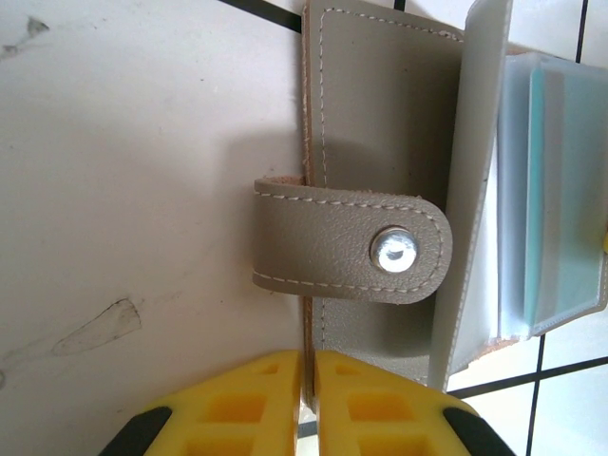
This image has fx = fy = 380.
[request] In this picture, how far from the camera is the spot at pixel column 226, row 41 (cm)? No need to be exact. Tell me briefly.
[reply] Depth: 8 cm.
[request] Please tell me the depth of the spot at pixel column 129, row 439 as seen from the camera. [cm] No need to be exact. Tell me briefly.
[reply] Roughly 6 cm from the viewpoint.
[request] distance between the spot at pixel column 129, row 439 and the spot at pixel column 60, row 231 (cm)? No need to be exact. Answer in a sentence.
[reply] It's about 4 cm.
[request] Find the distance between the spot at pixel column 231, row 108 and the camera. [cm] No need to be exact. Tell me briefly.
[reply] 8 cm, roughly.
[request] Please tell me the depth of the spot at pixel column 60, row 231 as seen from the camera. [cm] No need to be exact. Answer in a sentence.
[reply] That's 7 cm.
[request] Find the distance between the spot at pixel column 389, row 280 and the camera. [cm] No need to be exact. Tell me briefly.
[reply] Roughly 7 cm.
